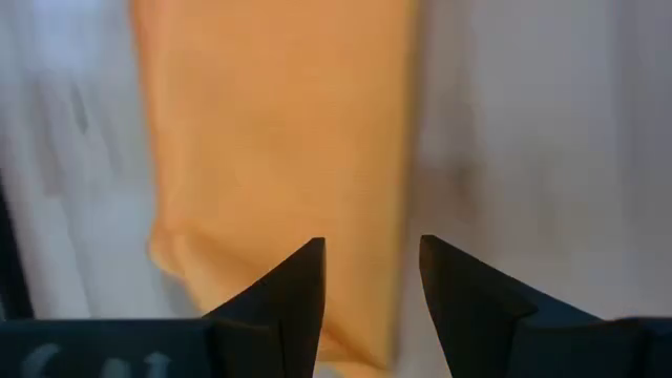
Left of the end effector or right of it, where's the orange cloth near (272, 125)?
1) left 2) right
1

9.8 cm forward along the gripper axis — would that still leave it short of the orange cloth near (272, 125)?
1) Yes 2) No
2

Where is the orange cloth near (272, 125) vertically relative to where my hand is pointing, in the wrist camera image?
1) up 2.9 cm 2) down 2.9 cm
1

